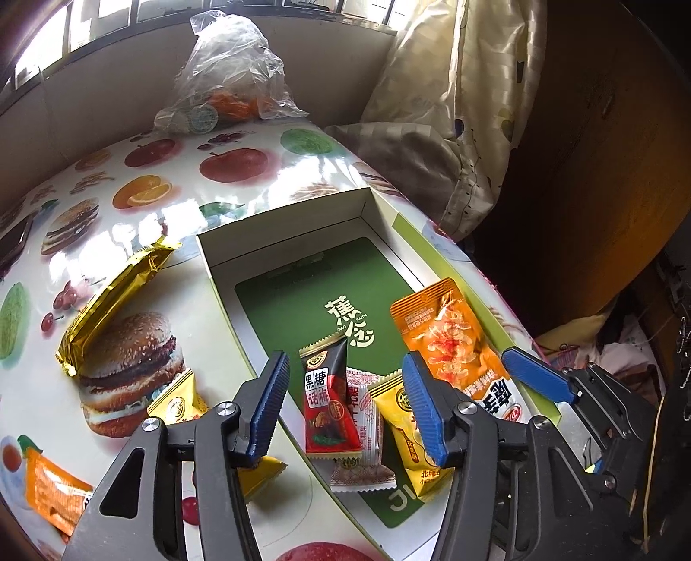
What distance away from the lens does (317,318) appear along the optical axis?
17.6 centimetres

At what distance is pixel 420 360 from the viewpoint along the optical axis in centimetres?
10.7

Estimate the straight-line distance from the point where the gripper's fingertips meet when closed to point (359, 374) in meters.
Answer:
0.03

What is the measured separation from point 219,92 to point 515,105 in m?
0.56

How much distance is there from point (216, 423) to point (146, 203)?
0.834ft

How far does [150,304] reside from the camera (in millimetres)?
156

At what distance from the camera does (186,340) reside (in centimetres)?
14.9

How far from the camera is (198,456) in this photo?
0.05 m

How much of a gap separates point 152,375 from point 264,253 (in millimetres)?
121

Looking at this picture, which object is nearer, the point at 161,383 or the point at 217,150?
the point at 161,383

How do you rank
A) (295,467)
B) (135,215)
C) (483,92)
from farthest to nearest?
(483,92) → (135,215) → (295,467)

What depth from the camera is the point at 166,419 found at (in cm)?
10.7

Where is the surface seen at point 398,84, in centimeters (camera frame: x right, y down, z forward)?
(13.0, -48.7, 48.1)

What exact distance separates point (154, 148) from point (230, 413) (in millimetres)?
398

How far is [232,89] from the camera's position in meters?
0.27

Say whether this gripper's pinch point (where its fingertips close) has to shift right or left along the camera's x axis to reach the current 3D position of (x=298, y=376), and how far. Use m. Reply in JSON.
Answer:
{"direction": "left", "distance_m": 0.027}

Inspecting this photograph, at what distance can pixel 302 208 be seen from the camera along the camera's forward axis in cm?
19.3

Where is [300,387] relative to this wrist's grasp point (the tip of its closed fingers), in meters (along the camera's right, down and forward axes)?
(-0.025, 0.023, 0.017)

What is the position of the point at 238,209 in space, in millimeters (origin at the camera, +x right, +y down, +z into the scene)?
(-97, -74, 225)

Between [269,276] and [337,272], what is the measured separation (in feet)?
0.17

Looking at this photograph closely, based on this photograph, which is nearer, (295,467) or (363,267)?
(295,467)

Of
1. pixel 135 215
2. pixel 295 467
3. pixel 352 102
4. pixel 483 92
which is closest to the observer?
pixel 295 467

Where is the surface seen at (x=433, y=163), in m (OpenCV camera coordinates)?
(0.197, -0.276, 0.510)

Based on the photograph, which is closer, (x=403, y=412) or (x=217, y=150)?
(x=403, y=412)

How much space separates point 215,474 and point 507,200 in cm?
81.9

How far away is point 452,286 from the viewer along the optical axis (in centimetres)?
17.1

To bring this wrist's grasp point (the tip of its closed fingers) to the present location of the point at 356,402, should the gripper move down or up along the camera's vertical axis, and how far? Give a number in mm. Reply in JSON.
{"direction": "down", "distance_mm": 25}
